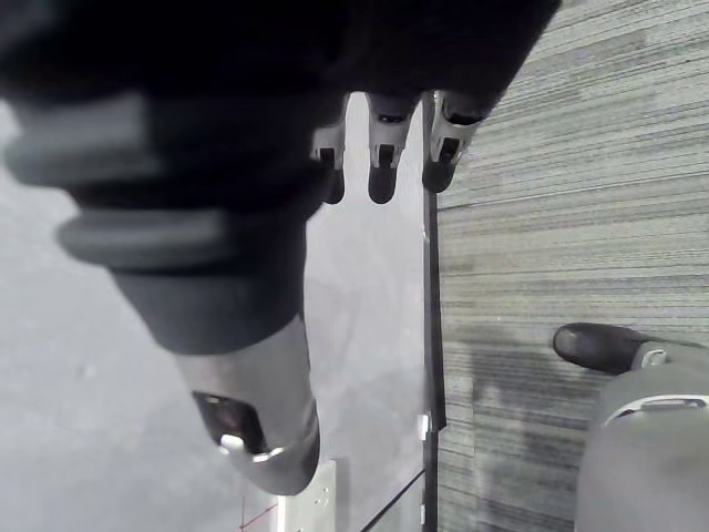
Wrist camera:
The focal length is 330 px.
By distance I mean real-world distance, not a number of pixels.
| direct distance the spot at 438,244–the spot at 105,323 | 588 mm |
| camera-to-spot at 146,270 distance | 45 mm |
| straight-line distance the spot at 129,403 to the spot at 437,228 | 602 mm |
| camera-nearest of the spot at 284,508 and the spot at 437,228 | the spot at 284,508 |
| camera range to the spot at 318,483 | 343 mm |
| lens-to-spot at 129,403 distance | 197 mm |
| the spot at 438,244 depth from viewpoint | 670 mm |
